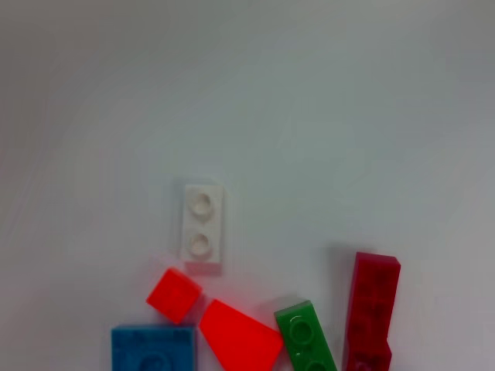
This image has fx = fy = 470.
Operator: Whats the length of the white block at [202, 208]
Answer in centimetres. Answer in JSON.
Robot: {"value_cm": 3.6}
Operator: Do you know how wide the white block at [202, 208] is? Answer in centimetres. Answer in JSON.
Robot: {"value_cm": 1.6}
